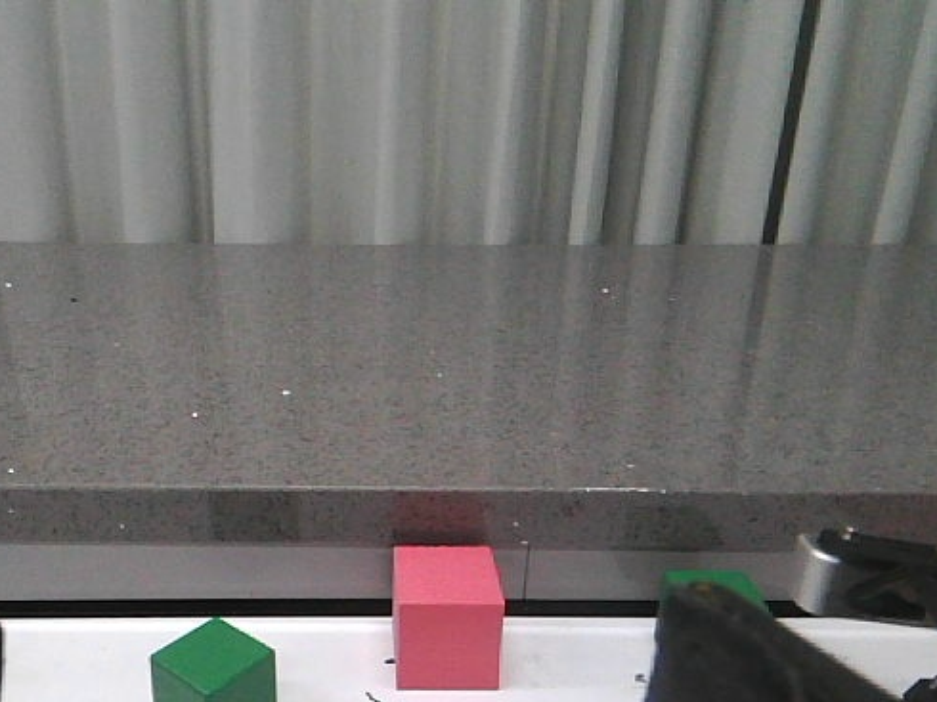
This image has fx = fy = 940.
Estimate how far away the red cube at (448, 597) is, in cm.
53.4
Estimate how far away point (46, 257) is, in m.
1.074
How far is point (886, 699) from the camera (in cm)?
7.2
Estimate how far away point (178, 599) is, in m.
0.607
